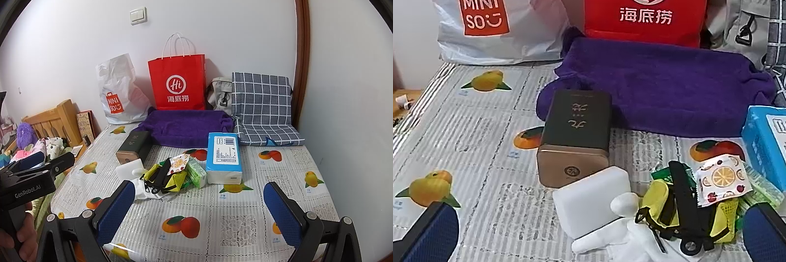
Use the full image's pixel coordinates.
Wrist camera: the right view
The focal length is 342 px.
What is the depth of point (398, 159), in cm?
41.4
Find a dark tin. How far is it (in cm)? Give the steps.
Location: (574, 138)
Edges: (541, 138), (609, 141)
Apparent size = √((609 − 541)² + (141 − 138)²) = 68 px
Real size ≈ 7.8 cm
Distance from the camera = focal length × real size / apparent size = 342 × 7.8 / 68 = 39.2 cm
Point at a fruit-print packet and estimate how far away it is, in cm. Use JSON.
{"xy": [721, 177], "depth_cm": 35.8}
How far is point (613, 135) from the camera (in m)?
0.483
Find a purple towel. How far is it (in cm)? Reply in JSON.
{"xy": [663, 83], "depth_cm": 59.2}
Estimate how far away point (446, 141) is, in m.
0.454
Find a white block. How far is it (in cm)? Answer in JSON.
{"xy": [594, 202], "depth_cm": 33.9}
